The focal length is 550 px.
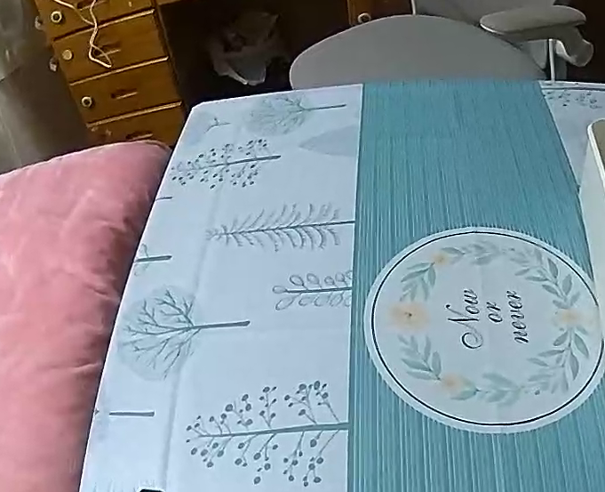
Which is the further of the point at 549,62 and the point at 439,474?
the point at 549,62

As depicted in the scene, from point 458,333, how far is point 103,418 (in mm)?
311

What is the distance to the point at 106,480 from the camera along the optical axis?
1.294ft

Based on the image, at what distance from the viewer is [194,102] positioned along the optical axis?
1.662 m

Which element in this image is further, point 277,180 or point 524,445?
point 277,180

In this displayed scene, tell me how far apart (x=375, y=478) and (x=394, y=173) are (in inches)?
12.85

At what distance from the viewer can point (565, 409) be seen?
364 mm

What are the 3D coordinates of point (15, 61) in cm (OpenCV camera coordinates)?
(-85.4, -56.3, 138.7)

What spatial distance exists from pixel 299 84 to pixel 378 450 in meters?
0.905

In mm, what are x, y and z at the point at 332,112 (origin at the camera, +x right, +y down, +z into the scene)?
(33, -167, 672)

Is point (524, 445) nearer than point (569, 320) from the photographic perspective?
Yes

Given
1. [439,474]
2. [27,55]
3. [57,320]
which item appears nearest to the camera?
[439,474]

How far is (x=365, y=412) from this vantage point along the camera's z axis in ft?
1.298

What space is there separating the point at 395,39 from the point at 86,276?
32.81 inches

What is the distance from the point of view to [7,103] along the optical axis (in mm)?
1407

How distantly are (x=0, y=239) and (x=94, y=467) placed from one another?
1.940 ft

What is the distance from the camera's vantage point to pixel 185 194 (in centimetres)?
61.0

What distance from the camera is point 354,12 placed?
137.8 cm

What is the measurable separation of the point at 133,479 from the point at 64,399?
11.22 inches

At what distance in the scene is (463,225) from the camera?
50.7cm

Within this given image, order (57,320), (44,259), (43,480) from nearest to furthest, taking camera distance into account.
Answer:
(43,480), (57,320), (44,259)

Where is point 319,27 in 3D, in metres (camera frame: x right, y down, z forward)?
(0.032, -0.771, 1.822)

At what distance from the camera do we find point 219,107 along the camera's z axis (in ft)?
2.390
